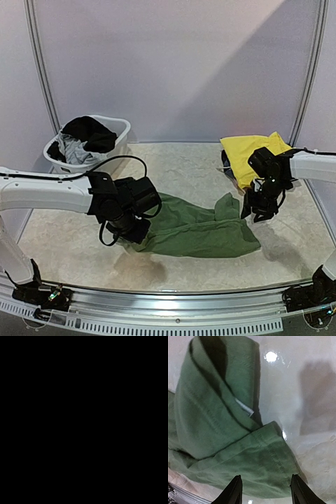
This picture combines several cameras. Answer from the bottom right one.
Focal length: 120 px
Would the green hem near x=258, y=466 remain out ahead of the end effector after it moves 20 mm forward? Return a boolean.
true
